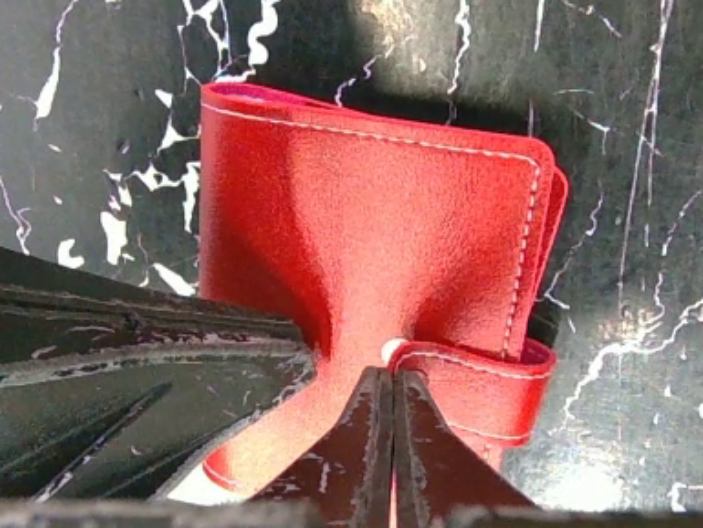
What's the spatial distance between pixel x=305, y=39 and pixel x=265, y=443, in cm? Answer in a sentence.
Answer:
The real-world distance between pixel x=305, y=39 and pixel x=265, y=443 is approximately 9.7 cm.
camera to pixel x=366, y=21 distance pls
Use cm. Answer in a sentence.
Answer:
In camera coordinates, pixel x=366, y=21 has a depth of 14.7 cm.
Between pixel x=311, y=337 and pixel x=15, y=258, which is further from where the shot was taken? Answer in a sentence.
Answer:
Of pixel x=15, y=258 and pixel x=311, y=337, the more remote from the camera is pixel x=311, y=337.
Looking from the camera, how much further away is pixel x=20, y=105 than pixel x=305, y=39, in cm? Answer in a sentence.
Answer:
The camera's distance to pixel x=20, y=105 is greater than its distance to pixel x=305, y=39 by 3.2 cm.
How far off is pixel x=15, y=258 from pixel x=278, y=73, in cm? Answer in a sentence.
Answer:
Measured in 3D, the distance from pixel x=278, y=73 to pixel x=15, y=258 is 6.5 cm.
